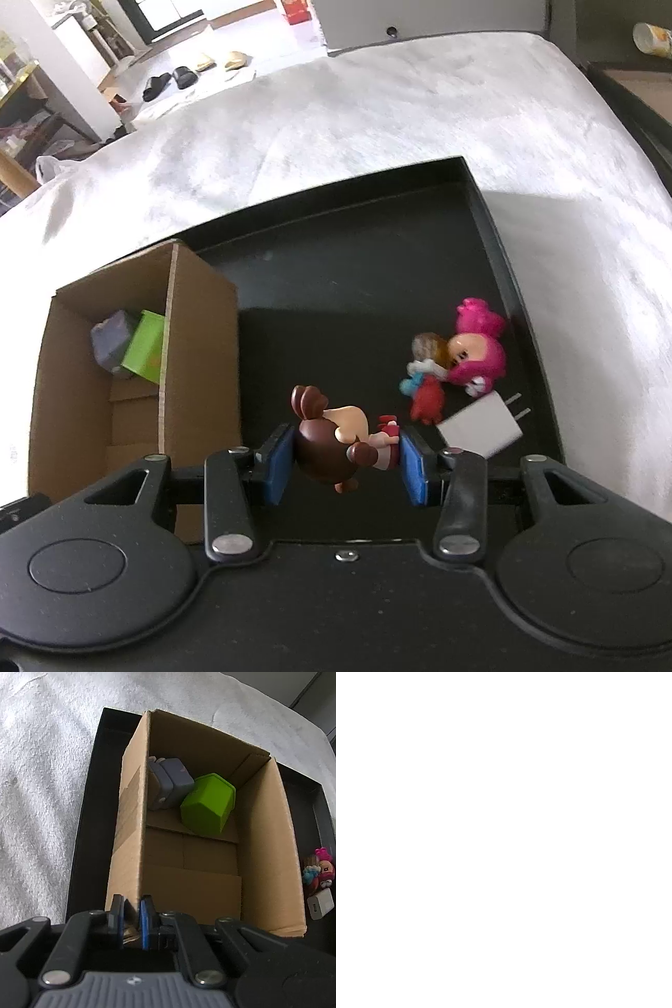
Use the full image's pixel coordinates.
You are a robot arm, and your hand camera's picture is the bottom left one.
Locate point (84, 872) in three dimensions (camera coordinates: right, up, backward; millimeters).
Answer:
(-76, -30, -230)

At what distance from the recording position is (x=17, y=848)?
21.8cm

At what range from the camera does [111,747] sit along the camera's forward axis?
0.30 m

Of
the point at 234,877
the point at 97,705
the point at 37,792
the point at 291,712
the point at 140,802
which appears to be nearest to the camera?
the point at 140,802

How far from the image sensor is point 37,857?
0.22 meters

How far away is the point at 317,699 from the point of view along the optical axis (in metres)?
1.26

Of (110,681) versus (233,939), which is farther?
(110,681)

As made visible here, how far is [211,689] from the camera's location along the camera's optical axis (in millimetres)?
496

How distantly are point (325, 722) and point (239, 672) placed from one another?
59.9 cm

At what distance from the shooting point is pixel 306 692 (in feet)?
4.43

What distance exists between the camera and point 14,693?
0.30 metres

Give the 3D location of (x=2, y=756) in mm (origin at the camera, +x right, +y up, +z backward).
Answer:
(-190, 98, -249)

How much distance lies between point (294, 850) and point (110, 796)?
19.4 centimetres

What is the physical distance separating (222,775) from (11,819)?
23.4 centimetres

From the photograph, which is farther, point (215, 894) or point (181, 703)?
point (181, 703)

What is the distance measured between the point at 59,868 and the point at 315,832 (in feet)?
1.34

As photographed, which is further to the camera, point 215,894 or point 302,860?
point 302,860

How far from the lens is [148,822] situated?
268 millimetres

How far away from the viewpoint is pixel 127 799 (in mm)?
217

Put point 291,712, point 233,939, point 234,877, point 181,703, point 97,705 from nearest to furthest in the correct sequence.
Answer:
point 233,939
point 234,877
point 97,705
point 181,703
point 291,712

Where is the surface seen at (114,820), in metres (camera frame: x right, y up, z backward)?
(-0.054, 0.020, -0.265)

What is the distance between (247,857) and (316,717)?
59.16 inches

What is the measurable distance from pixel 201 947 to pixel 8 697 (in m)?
0.42
